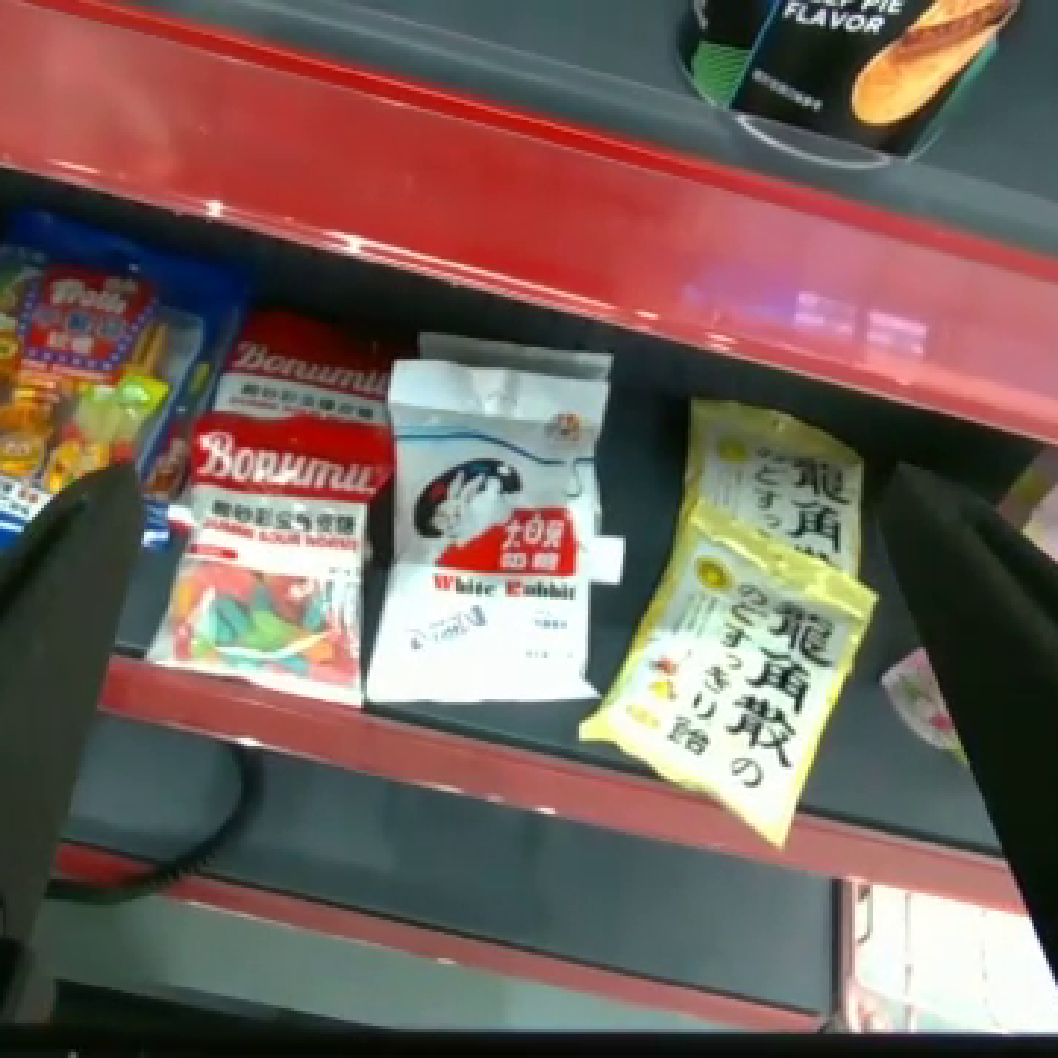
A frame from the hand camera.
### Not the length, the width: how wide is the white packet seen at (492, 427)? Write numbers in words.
one hundred twenty-three millimetres

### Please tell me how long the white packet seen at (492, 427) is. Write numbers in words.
two hundred seventeen millimetres

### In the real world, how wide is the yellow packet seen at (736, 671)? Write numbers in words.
one hundred twenty-seven millimetres

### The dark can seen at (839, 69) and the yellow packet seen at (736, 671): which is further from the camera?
the yellow packet

